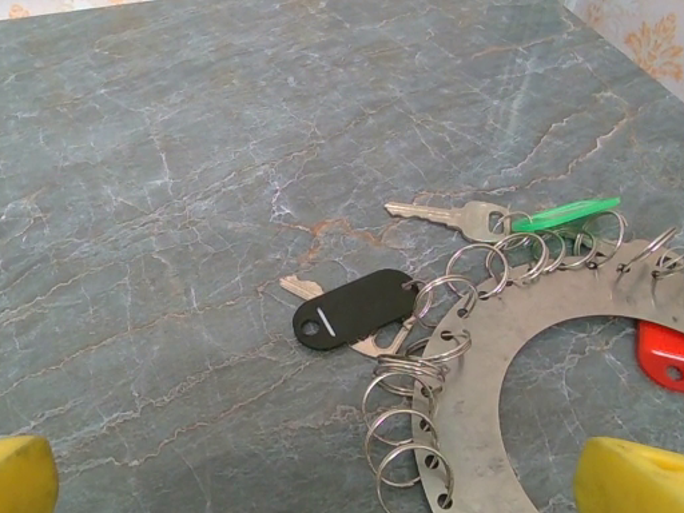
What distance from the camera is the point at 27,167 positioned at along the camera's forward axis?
0.25m

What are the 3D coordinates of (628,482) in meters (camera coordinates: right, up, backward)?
(0.044, -0.034, -0.081)

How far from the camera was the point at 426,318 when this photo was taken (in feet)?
0.63

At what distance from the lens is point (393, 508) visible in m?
0.15

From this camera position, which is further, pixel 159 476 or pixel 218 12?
pixel 218 12

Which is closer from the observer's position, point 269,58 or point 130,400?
point 130,400

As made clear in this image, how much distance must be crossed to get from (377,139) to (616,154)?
115 mm

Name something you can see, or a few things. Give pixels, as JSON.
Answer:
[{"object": "keyring", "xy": [469, 417]}]

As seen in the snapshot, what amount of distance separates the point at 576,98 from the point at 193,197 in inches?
8.30

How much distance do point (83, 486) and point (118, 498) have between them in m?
0.01

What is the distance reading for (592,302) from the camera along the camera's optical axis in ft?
0.65

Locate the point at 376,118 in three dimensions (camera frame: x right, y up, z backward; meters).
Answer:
(0.018, 0.073, -0.277)

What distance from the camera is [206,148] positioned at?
26.0 cm

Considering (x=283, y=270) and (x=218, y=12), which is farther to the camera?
(x=218, y=12)

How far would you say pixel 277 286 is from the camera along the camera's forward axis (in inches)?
7.96

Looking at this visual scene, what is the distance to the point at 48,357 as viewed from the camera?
180 mm

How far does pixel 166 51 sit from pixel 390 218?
202mm

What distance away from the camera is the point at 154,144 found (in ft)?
0.86
